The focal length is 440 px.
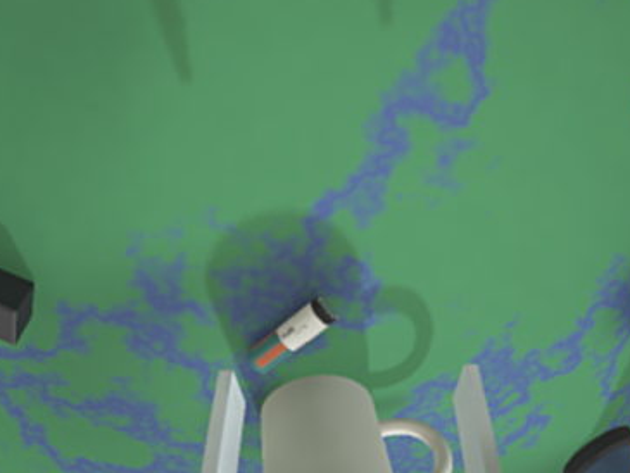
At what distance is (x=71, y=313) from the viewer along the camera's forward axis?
0.201 metres

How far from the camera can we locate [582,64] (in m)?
0.166

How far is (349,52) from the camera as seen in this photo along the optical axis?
0.159 meters

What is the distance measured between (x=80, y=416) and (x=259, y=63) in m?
0.238

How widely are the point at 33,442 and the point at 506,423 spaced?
359 millimetres

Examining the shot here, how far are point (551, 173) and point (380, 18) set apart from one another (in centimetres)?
11.3

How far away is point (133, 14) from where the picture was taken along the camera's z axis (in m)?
0.142

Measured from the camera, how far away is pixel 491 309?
229mm

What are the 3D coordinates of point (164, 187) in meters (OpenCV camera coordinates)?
(-0.064, -0.021, 0.177)

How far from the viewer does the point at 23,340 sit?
0.206m

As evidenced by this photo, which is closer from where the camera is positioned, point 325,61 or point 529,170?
point 325,61

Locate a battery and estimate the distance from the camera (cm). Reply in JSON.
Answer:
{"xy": [292, 334], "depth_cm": 20.4}

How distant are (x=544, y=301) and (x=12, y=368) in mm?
326

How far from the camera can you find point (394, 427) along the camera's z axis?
0.235 metres

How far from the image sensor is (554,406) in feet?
0.946

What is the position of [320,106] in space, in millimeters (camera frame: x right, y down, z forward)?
(2, -52, 168)

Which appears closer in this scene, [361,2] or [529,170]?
[361,2]

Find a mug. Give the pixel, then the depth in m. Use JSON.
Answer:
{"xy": [333, 463], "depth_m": 0.185}
